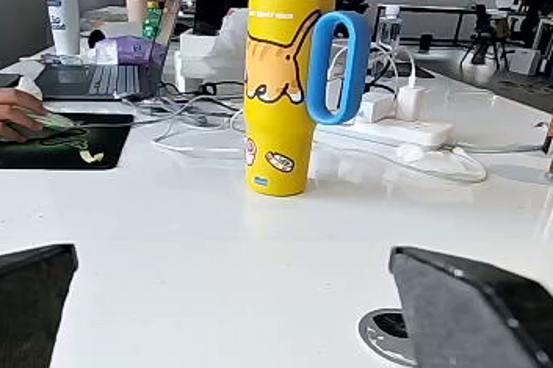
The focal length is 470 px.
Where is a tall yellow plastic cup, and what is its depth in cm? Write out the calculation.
Pixel: (292, 19)
Edges: (246, 85), (362, 90)
Span in the image = √((362 − 246)² + (90 − 85)²) = 116 px
True span ≈ 11.4 cm
Distance from the camera = focal length × true span ÷ span in the image = 470 × 11.4 ÷ 116 = 46.2 cm
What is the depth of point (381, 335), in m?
0.30
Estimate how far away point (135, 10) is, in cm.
132.1
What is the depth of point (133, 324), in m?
0.30
